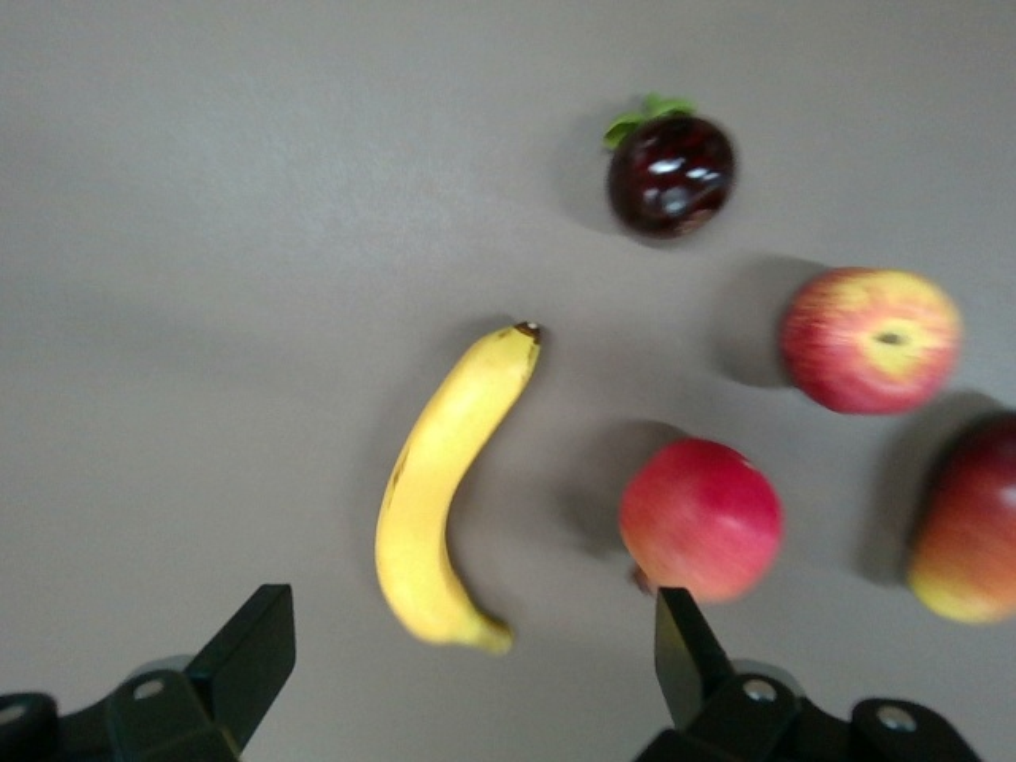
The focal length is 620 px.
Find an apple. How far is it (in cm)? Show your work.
Position in the image: (870, 337)
Edges: (869, 269), (869, 413)
Span in pixels = 413 − 269 = 144 px
Physical span ≈ 6.7 cm
Distance = focal length × physical span / span in pixels = 620 × 6.7 / 144 = 28.8 cm
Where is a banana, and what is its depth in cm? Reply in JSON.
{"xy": [443, 491], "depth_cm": 32.2}
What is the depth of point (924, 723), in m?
0.093
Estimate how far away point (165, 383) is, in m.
0.347
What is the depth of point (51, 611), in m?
0.370
